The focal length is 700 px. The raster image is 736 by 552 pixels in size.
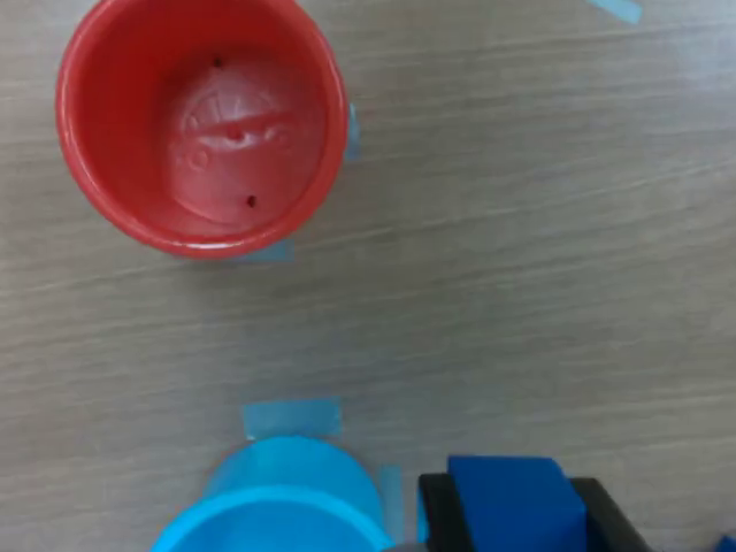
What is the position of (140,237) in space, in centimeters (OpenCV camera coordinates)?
(-7.7, -1.4, 24.0)

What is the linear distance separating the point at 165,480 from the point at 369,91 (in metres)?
0.198

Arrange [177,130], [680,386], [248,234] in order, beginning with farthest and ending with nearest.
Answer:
[680,386]
[177,130]
[248,234]

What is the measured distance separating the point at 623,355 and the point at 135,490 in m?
0.232

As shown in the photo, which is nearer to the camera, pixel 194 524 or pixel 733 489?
pixel 194 524

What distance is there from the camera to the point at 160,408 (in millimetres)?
321

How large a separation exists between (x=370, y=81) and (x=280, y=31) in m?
0.068

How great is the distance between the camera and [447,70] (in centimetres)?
30.5

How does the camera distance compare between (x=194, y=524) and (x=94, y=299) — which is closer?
(x=194, y=524)

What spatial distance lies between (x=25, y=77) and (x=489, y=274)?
217 millimetres

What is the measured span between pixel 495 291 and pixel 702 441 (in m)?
0.119

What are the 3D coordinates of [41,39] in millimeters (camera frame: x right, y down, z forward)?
(-137, -101, 300)

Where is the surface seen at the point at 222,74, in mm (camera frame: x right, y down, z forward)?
(-61, -86, 298)

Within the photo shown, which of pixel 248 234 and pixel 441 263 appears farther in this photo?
pixel 441 263

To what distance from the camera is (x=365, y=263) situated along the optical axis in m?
0.315

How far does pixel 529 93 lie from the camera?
0.307 meters

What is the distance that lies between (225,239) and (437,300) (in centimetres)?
11.4

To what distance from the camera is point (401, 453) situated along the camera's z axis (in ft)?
1.068

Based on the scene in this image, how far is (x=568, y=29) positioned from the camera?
0.998 feet

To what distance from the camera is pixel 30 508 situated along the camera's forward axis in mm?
325

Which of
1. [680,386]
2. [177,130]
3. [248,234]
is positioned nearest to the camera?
[248,234]

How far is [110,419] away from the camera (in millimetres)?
321

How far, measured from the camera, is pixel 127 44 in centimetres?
24.6
